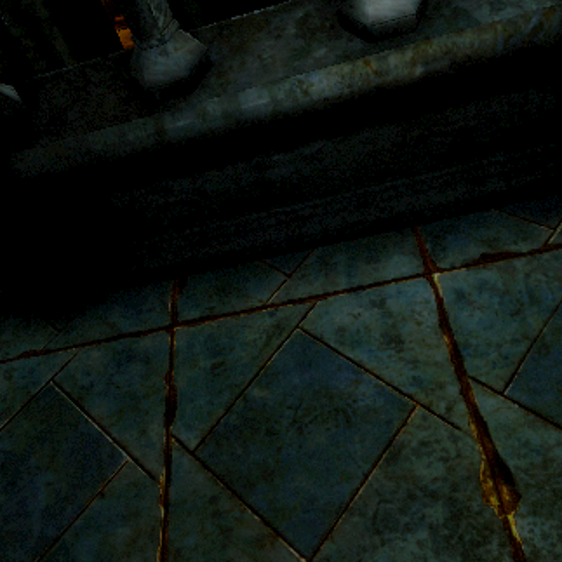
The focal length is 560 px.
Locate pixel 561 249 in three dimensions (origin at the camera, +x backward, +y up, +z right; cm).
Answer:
(-270, 14, 133)

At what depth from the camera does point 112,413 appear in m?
2.74

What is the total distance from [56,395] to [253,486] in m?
1.22

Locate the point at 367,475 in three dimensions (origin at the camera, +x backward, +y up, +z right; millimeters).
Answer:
(-2272, -804, 354)

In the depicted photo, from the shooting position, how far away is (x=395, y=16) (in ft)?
7.53

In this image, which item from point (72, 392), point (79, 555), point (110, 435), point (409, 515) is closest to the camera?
point (409, 515)

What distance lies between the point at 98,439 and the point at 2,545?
1.98 ft

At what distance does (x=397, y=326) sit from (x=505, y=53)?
1.24 meters

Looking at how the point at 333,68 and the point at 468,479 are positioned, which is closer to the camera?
the point at 468,479

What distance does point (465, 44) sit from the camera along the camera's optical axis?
2.27 m

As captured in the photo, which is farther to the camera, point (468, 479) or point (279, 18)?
point (279, 18)

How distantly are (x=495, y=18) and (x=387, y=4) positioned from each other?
432mm

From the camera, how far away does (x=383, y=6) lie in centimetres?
229

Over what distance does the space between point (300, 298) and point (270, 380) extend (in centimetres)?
48

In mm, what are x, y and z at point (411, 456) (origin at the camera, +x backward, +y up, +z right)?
(-2279, -726, 533)

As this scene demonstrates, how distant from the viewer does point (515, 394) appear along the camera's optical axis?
7.66 feet

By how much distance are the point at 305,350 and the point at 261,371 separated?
234 millimetres

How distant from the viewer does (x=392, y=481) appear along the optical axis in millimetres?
2239

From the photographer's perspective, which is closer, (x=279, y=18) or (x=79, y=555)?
(x=79, y=555)

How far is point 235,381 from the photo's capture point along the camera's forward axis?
2.68 meters

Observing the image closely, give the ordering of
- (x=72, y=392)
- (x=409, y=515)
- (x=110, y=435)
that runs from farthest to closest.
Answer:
1. (x=72, y=392)
2. (x=110, y=435)
3. (x=409, y=515)

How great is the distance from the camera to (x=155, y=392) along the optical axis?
9.02 feet

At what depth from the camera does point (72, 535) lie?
2409 millimetres
